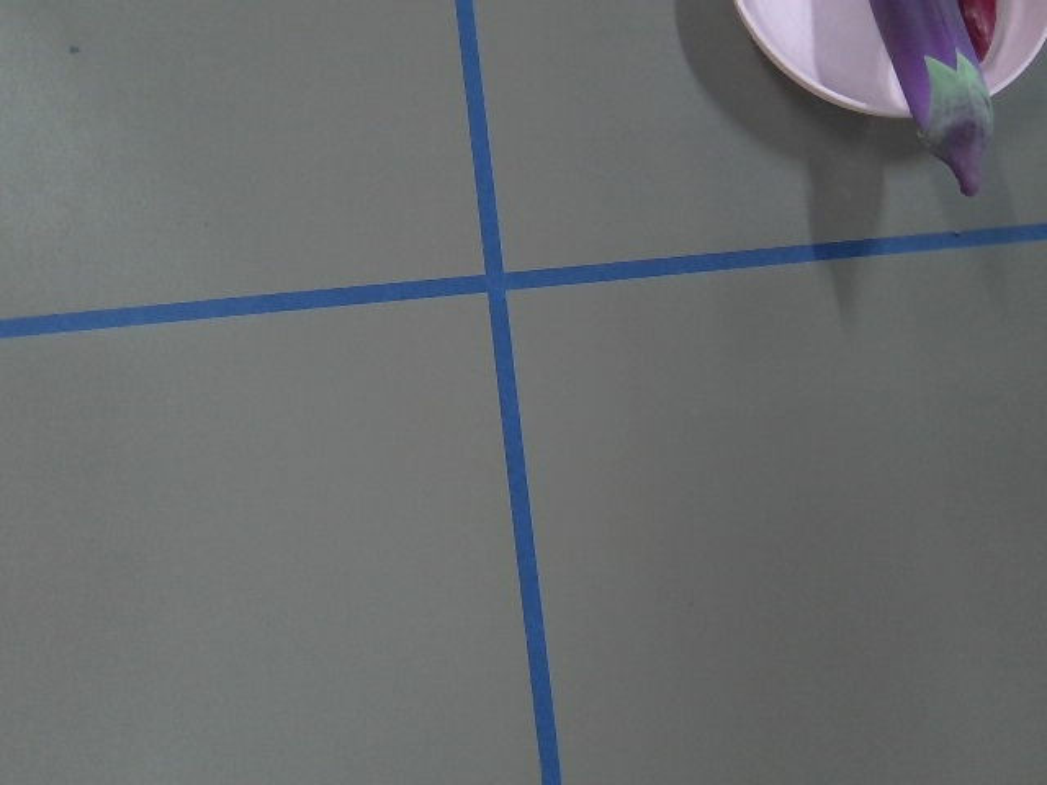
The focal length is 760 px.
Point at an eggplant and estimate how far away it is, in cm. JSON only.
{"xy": [925, 36], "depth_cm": 37.1}
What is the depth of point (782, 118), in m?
0.438
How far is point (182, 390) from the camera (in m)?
0.401
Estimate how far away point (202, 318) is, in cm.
40.5
